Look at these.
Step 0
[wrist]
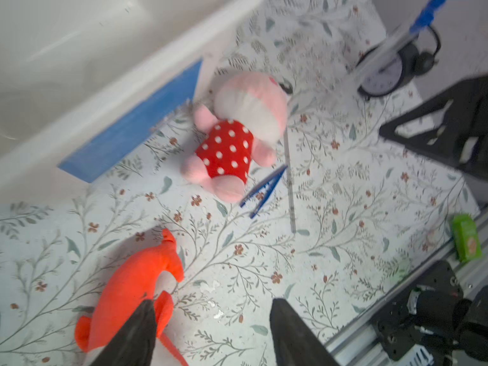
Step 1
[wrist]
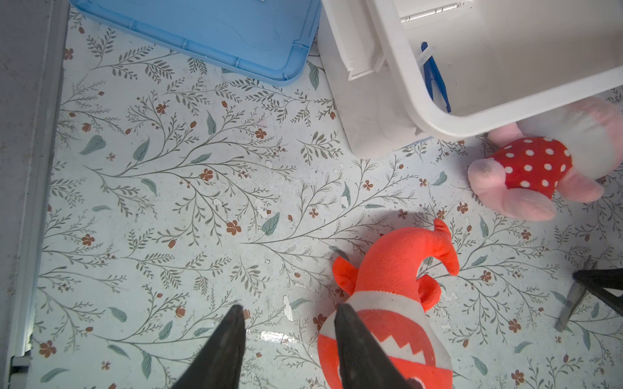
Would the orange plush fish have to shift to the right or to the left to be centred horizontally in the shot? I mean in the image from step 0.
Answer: right
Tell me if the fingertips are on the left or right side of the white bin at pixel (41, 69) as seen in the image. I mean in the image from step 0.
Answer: right
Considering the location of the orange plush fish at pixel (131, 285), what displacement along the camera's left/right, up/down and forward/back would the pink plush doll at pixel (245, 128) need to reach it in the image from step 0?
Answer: left by 13.7 cm; down by 18.1 cm; back by 4.5 cm
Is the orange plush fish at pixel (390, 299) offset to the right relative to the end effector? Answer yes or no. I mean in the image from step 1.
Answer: yes
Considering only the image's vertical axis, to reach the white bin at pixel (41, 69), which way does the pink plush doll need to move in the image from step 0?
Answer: up
